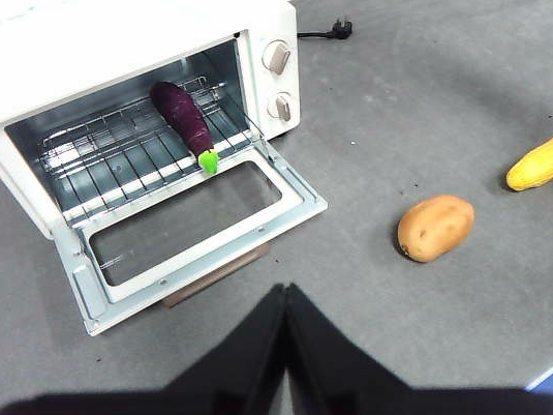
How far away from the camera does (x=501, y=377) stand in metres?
0.457

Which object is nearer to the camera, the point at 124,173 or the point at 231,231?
the point at 231,231

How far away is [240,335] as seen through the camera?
0.098 m

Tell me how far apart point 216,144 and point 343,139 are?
0.618 ft

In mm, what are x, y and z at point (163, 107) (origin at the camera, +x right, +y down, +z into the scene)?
(-139, -124, 583)

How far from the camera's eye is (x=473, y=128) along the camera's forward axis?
2.222 ft

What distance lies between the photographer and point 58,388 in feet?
1.587

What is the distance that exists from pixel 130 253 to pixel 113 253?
22 millimetres

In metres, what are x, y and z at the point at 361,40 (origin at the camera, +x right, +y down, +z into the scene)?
(0.152, -0.300, 0.841)

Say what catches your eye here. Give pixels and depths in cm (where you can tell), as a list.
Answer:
- open door (189, 236): 59.4 cm
- wire rack (123, 146)
- worktop (441, 91): 73.6 cm

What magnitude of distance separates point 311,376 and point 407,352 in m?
0.433

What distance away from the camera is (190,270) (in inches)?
20.06

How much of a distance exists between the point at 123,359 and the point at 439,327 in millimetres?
334

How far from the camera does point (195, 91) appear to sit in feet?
2.296

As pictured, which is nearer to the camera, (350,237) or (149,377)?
(149,377)

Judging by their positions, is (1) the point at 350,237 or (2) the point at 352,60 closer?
(1) the point at 350,237

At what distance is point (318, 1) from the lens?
0.944 m

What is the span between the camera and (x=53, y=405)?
56 mm
